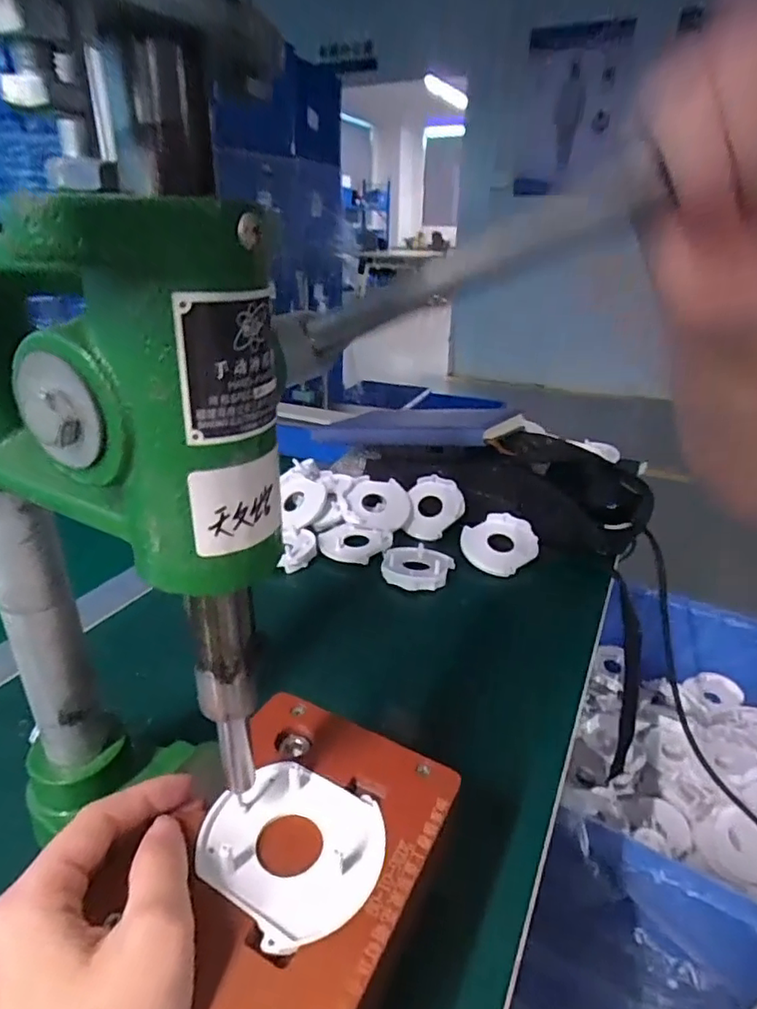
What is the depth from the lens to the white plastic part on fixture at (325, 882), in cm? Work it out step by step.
Edges: (238, 908), (368, 797)
True size across the line of sight ≈ 6.6 cm
Size in pixels = √((368 − 238)² + (908 − 797)²) = 171 px
Focal length ≈ 560 px
Depth = focal length × true size ÷ size in pixels = 560 × 6.6 ÷ 171 = 21.6 cm
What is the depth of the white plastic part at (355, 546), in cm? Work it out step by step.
Edges: (318, 534), (389, 548)
True size across the line of sight ≈ 6.9 cm
Size in pixels = √((389 − 318)² + (548 − 534)²) = 72 px
Depth = focal length × true size ÷ size in pixels = 560 × 6.9 ÷ 72 = 53.7 cm
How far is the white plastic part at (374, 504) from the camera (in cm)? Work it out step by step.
Edges: (346, 504), (410, 505)
True size across the line of sight ≈ 6.4 cm
Size in pixels = √((410 − 346)² + (505 − 504)²) = 64 px
Depth = focal length × true size ÷ size in pixels = 560 × 6.4 ÷ 64 = 56.0 cm
